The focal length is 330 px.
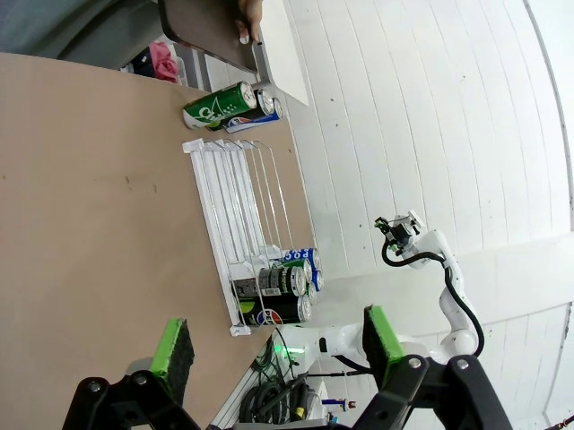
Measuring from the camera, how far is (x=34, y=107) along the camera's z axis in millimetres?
272

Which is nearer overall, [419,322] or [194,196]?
[194,196]

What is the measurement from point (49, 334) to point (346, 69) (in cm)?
216.1

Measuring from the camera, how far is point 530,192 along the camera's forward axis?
1.784m

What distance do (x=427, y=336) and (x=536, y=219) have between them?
3.815 ft

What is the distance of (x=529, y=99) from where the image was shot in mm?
1683

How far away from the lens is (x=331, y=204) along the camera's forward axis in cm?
218.8

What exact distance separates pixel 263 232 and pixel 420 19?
6.424 ft

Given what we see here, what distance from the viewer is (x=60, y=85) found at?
12.11 inches

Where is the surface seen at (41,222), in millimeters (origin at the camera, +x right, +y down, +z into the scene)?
(-259, 5, 277)

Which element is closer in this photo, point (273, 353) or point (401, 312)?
point (273, 353)

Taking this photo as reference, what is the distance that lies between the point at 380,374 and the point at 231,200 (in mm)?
600

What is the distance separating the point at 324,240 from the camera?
2.244m

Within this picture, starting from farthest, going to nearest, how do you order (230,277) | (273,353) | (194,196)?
1. (273,353)
2. (230,277)
3. (194,196)

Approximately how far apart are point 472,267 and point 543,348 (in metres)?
1.093

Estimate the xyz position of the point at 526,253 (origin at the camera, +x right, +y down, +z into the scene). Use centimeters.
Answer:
(169.4, 25.0, 181.6)

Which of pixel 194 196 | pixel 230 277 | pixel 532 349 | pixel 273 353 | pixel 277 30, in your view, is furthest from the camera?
pixel 532 349

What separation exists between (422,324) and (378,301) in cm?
38.2

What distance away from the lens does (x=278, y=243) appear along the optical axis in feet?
2.976

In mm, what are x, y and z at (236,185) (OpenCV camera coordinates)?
(-107, -72, 710)

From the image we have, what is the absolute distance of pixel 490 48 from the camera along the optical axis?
5.596 feet

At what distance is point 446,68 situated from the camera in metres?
1.833

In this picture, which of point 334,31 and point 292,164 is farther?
point 334,31
